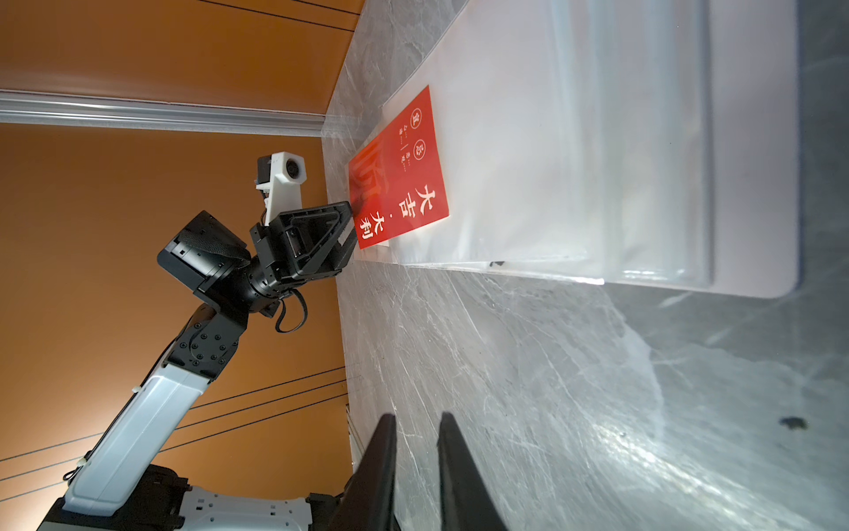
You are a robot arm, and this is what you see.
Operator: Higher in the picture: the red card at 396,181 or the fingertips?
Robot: the red card at 396,181
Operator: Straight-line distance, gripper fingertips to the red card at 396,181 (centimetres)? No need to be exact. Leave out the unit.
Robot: 21
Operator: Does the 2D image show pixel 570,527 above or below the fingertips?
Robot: below
